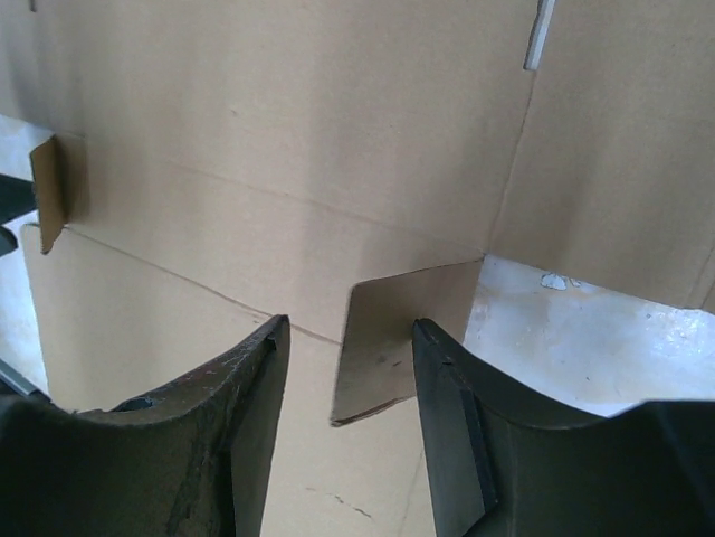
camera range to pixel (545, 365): 0.161 metres
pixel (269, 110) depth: 0.185 metres
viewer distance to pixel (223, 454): 0.077 metres
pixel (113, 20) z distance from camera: 0.211 metres
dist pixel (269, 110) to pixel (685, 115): 0.146 metres
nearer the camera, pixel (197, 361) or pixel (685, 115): Pixel (685, 115)
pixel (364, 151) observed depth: 0.170 metres
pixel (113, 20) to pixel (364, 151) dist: 0.150 metres
